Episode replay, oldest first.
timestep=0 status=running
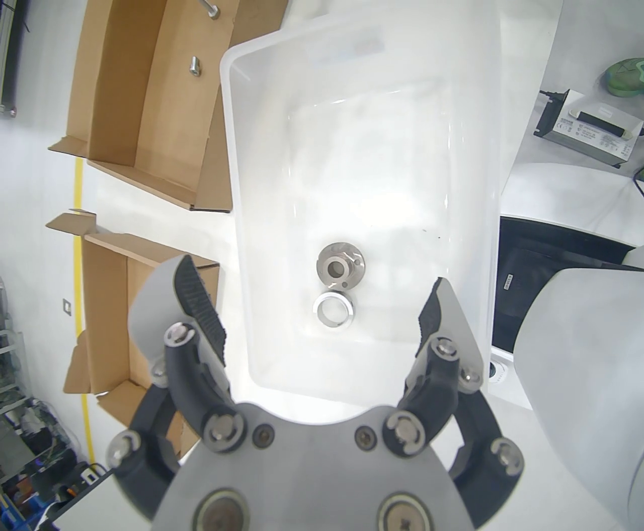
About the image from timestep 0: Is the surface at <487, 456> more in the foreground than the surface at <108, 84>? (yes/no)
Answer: Yes.
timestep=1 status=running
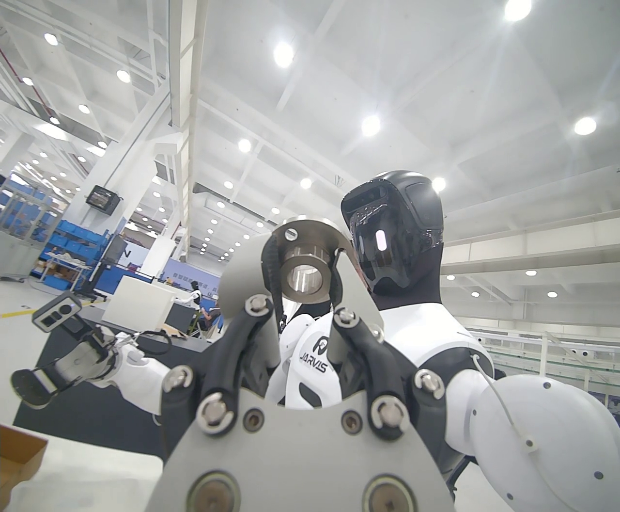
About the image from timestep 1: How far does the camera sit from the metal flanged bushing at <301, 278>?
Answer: 13.8 cm.
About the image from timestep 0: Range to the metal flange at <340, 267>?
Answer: 26.3 cm.
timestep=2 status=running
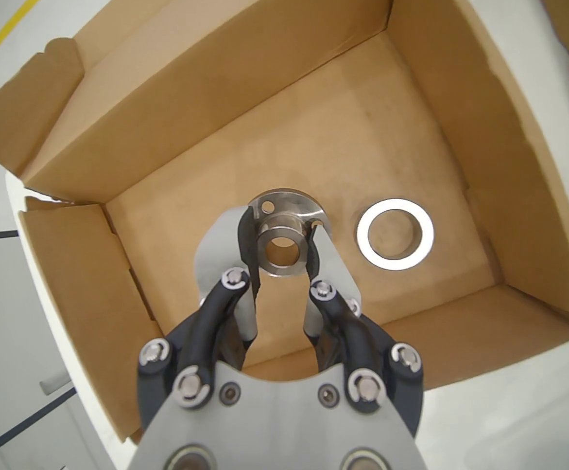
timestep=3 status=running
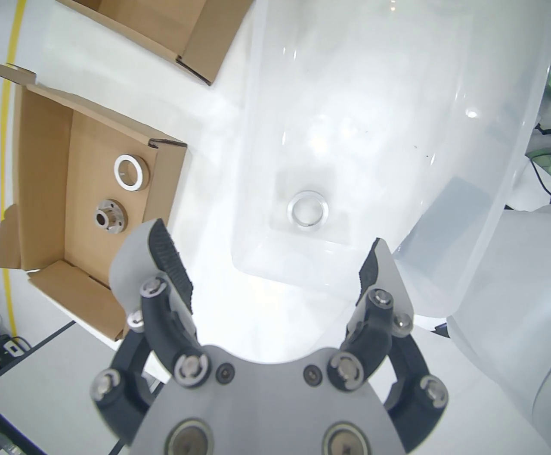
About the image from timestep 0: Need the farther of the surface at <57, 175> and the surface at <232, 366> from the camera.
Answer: The surface at <57, 175>.
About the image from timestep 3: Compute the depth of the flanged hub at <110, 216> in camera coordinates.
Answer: 30.6 cm.
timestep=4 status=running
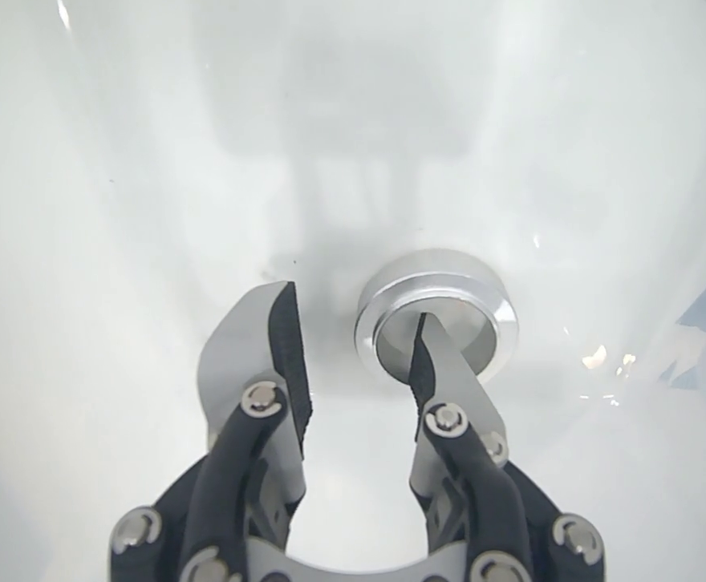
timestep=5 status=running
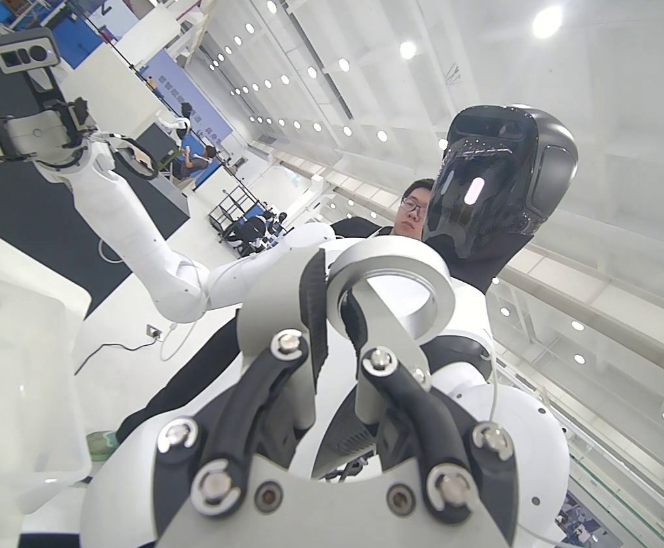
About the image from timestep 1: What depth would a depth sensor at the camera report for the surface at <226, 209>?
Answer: 727.4 cm.
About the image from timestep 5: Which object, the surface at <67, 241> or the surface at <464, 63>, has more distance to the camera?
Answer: The surface at <464, 63>.
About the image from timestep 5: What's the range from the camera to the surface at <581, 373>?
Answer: 555.5 cm.
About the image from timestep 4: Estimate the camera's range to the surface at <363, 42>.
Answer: 8.9 cm.
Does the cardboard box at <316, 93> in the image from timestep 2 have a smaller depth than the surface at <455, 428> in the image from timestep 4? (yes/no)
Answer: No.
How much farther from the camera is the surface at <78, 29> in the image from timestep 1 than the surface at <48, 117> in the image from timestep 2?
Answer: 335.7 cm.
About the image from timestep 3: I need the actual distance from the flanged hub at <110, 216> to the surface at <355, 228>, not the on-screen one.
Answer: 35.3 cm.
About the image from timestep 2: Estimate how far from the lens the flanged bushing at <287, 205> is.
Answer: 12.7 cm.
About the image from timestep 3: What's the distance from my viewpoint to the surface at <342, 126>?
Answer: 22.4 cm.
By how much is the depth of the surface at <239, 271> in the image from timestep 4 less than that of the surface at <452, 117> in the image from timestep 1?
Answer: 339.8 cm.
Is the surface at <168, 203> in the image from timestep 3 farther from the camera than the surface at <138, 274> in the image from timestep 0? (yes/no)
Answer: No.
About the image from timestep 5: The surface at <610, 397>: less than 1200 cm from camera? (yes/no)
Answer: Yes.
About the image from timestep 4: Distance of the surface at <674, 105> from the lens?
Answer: 8.7 cm.
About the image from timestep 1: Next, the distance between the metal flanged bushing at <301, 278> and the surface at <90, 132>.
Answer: 829.3 cm.
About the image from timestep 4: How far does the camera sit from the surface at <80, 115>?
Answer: 10.2 cm.
